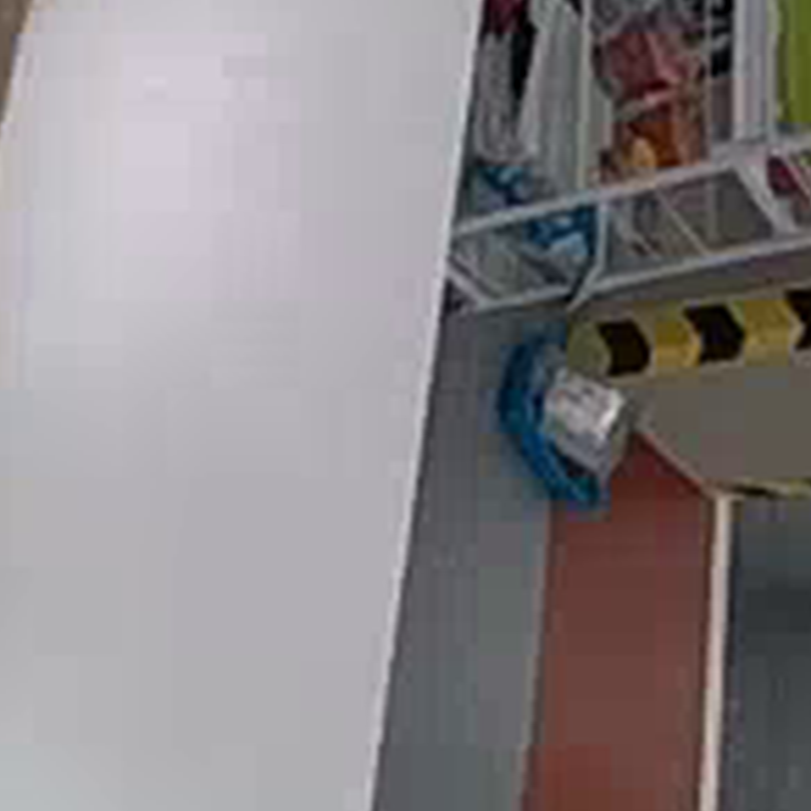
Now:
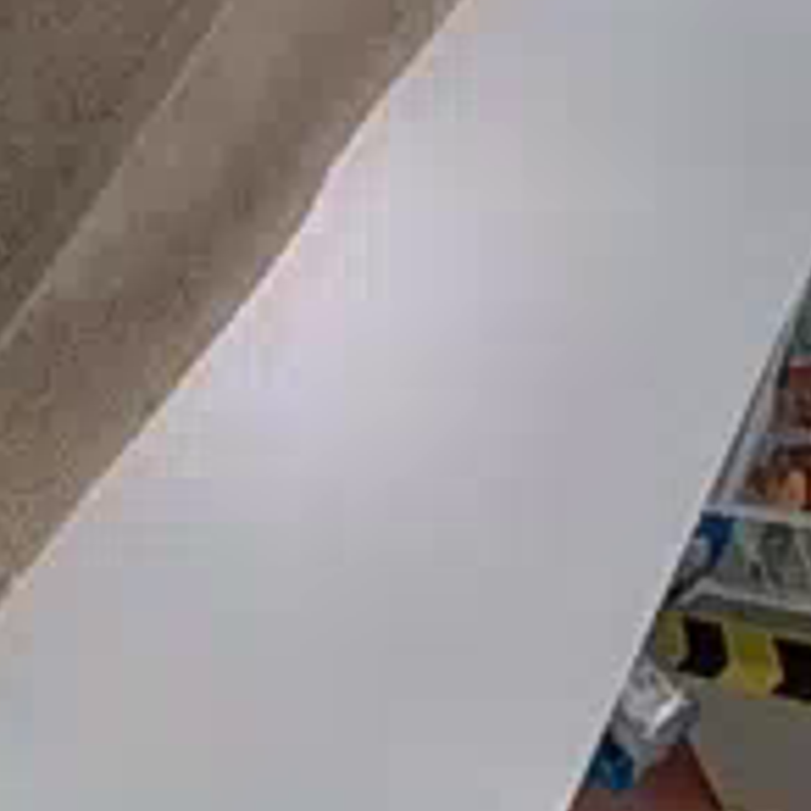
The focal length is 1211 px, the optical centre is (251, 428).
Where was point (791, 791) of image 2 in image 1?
[750, 449]
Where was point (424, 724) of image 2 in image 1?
[227, 392]
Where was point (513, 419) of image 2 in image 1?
[212, 82]
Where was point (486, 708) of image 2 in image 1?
[290, 364]
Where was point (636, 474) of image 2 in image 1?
[375, 112]
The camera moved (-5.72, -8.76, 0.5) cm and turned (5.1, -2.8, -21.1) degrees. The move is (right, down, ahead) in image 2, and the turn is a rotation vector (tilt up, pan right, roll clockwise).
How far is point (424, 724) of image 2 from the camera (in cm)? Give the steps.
Match in image 1: (227, 392)
Lens distortion: small
With the camera's turn undone = (227, 392) rotated by (-5.1, 2.8, 21.1) degrees = (280, 502)
Parallax in y = 502 - 724 = -222 px
Pixels from centre = 502 - 428 = 74 px
Depth = (focal length · move down - pixels from centre · move ahead) / parallax = (1211 · (-8.76) - 74 · 0.5) / (-222) = (-10608.36 - 37) / (-222) = -10645.36 / (-222) = 48.0 cm
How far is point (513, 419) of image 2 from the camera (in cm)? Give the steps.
Match in image 1: (212, 82)
Lens distortion: small
With the camera's turn undone = (212, 82) rotated by (-5.1, 2.8, 21.1) degrees = (375, 213)
Parallax in y = 213 - 419 = -206 px
Pixels from centre = 213 - 428 = -215 px
Depth = (focal length · move down - pixels from centre · move ahead) / parallax = (1211 · (-8.76) - (-215) · 0.5) / (-206) = (-10608.36 - (-107.5)) / (-206) = -10500.86 / (-206) = 51.0 cm
